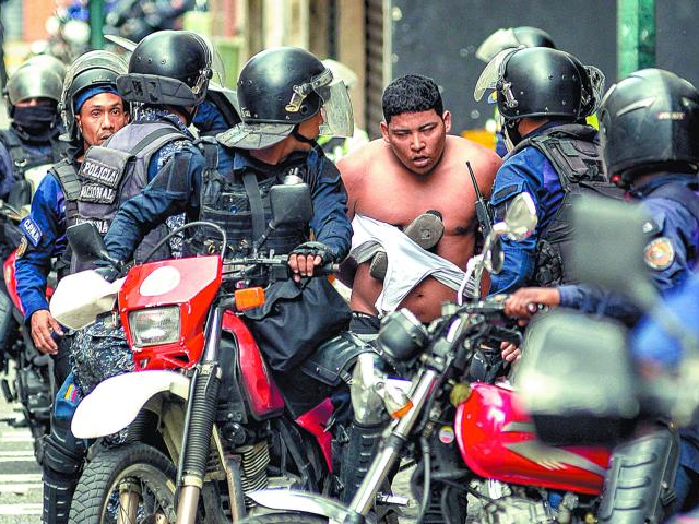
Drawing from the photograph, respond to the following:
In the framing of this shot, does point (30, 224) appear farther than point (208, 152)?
Yes

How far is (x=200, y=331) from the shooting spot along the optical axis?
1032 cm

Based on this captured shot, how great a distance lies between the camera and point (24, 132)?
54.8ft

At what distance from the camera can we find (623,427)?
805 centimetres

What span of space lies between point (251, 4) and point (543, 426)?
3997cm

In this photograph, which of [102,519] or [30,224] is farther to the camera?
[30,224]

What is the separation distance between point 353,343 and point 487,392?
7.14 feet

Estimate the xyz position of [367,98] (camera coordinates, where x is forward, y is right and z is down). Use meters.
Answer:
(33.63, 0.18, -1.62)

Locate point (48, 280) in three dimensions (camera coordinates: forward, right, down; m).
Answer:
(14.71, -1.31, 0.08)

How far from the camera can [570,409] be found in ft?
21.5

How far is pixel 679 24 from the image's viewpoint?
25.5m

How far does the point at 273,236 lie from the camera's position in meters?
11.3

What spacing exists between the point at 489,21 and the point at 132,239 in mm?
16546

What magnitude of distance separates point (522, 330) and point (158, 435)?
139 cm

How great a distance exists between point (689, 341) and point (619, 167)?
2947mm

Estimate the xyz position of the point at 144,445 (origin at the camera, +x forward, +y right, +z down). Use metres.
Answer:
(10.36, -0.63, 0.56)

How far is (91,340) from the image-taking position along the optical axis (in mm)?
11255

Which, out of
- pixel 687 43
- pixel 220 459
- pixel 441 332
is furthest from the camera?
pixel 687 43

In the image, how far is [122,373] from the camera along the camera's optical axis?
1083 centimetres

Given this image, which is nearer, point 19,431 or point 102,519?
point 102,519

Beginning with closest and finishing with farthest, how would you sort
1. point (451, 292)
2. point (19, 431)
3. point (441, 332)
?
point (441, 332) < point (451, 292) < point (19, 431)

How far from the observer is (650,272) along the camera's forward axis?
337 inches

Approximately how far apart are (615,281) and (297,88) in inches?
220
